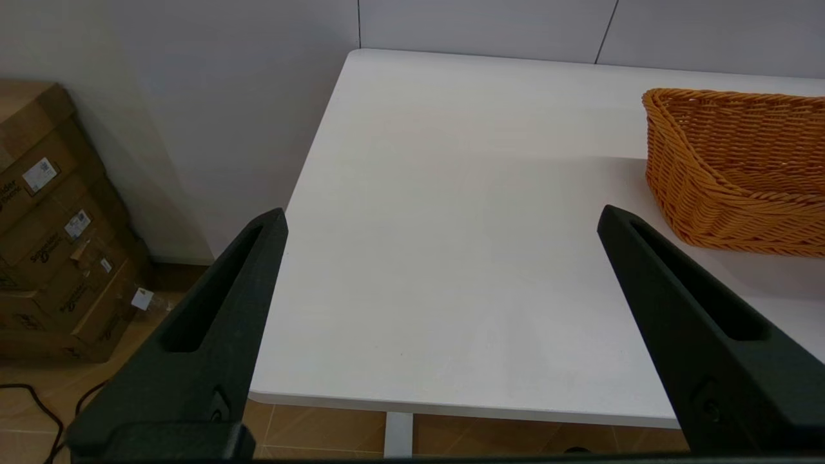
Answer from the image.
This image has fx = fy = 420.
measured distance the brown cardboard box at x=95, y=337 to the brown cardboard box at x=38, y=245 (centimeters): 28
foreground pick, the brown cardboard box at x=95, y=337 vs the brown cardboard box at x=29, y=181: brown cardboard box at x=29, y=181
